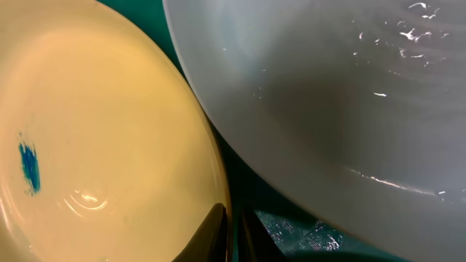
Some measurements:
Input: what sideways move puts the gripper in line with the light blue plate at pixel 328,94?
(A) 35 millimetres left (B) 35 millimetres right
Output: B
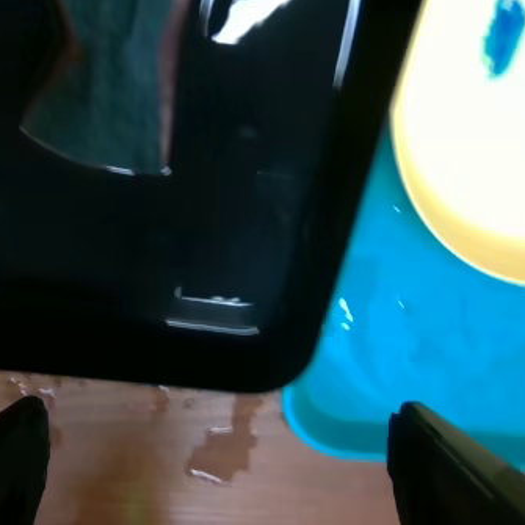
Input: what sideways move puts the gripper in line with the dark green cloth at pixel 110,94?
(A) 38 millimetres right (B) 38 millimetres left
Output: B
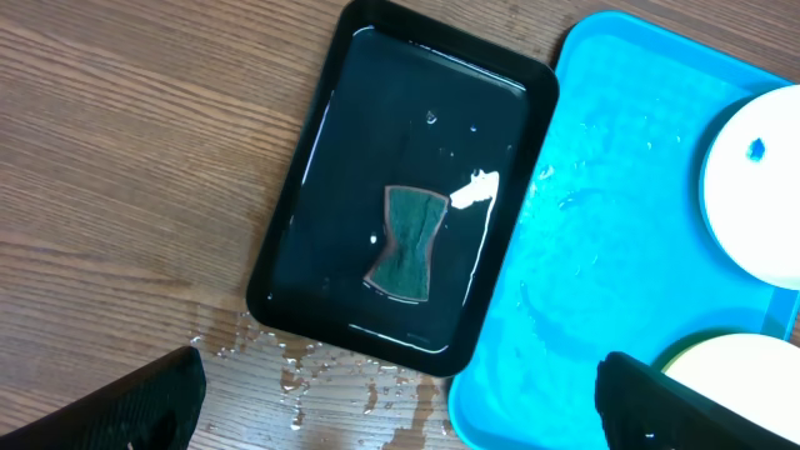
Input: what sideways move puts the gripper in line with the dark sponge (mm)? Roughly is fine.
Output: 5 millimetres right
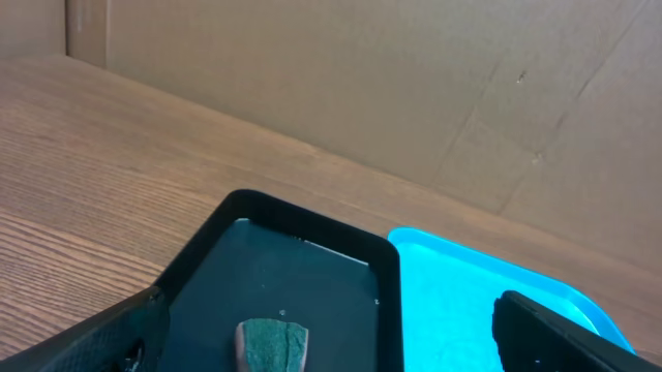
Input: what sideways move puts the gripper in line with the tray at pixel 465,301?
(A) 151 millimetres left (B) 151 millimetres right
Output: B
